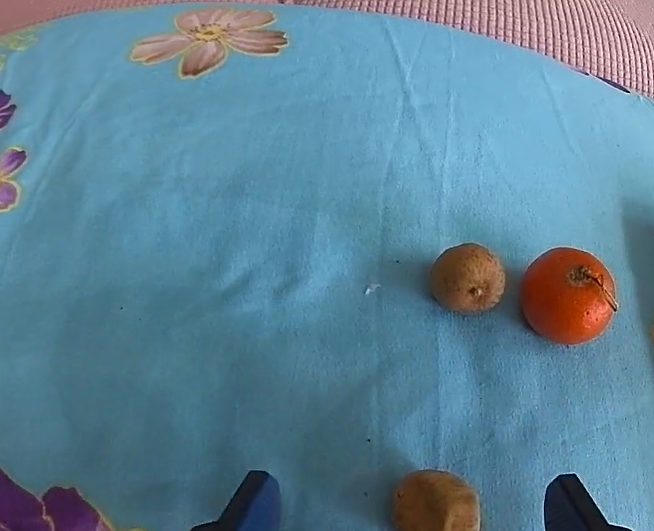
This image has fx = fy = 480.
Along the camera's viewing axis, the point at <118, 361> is 145 millimetres out.
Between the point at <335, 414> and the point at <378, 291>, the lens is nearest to the point at <335, 414>.
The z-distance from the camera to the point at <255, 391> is 143 millimetres.
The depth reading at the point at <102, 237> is 171 millimetres.
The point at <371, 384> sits 146 millimetres from the camera.
